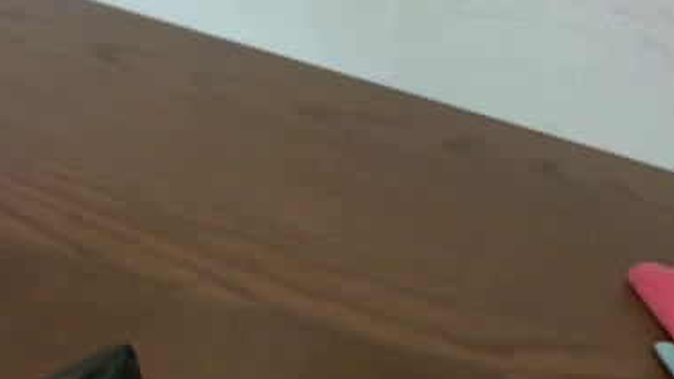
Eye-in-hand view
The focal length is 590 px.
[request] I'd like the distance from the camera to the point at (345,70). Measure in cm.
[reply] 61.1
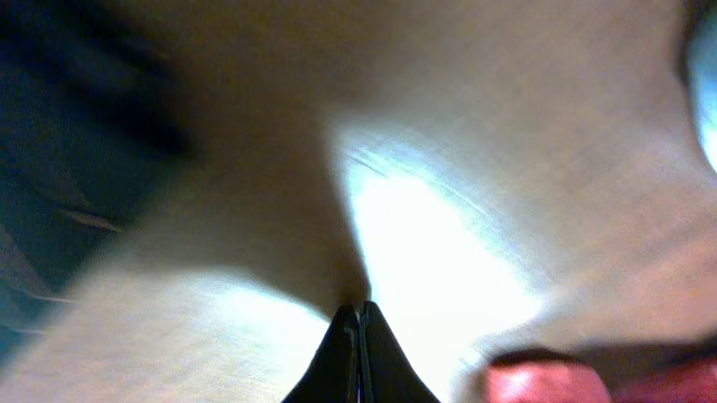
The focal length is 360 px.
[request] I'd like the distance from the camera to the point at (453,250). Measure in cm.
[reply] 9.1
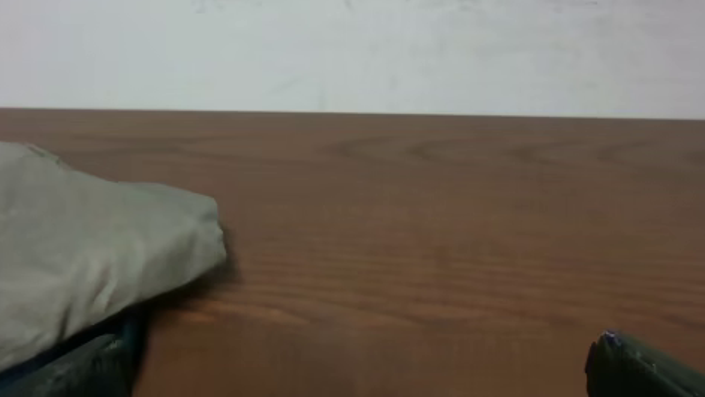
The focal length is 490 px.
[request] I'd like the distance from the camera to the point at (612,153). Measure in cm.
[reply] 52.6
